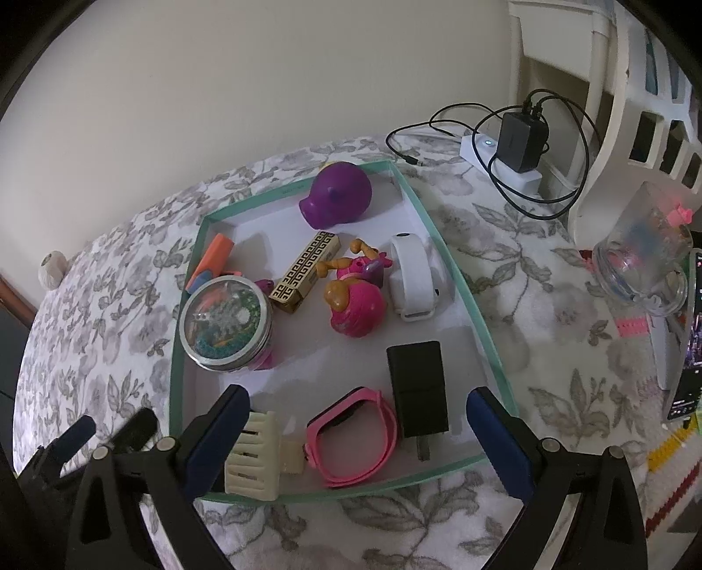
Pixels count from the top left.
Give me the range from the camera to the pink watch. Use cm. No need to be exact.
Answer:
16cm.
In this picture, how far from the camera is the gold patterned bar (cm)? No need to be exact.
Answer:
21cm.
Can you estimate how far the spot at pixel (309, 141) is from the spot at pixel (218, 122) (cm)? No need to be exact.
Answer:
17cm.
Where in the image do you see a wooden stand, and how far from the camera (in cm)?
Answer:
Not in the image.
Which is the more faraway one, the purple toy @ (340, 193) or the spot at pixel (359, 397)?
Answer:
The purple toy @ (340, 193).
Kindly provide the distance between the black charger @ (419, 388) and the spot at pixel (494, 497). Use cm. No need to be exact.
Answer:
10cm.
